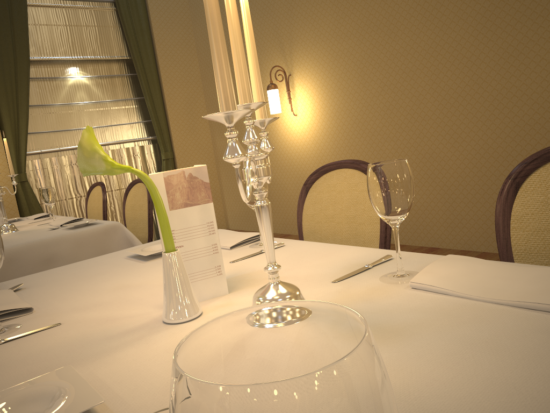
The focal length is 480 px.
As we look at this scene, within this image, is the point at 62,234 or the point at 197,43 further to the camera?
the point at 197,43

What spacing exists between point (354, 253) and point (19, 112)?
4.81m

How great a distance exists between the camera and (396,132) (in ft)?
13.1

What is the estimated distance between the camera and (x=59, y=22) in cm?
522

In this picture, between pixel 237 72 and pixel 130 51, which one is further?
pixel 130 51

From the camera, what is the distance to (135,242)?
104 inches

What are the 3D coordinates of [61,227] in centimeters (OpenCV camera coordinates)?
(-124, 12, 276)

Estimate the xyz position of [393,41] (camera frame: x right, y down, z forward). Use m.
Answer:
(0.95, -1.33, 3.82)

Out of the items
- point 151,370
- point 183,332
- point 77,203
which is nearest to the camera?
point 151,370

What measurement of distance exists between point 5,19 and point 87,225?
3360mm

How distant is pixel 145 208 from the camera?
9.84 ft

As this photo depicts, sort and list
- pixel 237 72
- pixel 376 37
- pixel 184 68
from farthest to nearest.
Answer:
pixel 184 68
pixel 376 37
pixel 237 72

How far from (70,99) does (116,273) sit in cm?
466

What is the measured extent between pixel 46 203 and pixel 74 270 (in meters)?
1.72

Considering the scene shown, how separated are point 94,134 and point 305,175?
4.19 metres

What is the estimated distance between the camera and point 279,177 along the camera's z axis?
5326 mm

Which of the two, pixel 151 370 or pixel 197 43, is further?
pixel 197 43

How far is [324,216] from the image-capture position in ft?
5.65

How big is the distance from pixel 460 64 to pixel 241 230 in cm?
348

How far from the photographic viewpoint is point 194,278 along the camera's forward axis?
3.18 ft

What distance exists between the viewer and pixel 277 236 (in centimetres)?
538

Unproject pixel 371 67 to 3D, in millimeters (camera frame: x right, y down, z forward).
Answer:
(823, -1178, 4041)

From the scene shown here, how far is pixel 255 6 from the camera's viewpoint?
505 cm
